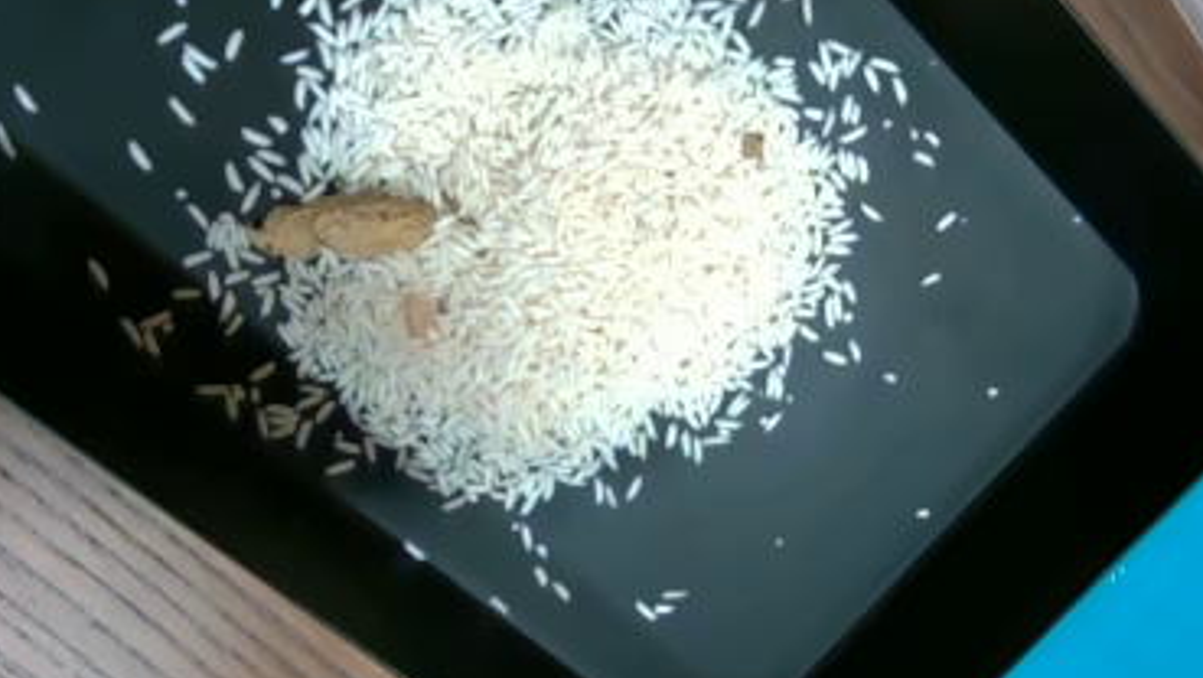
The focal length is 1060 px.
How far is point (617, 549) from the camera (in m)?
0.26
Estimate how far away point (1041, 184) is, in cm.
24.8
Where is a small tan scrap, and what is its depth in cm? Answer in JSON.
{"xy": [356, 226], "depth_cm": 22.4}
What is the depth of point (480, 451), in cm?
24.5
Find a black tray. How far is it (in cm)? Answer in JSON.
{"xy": [966, 321], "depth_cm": 25.5}
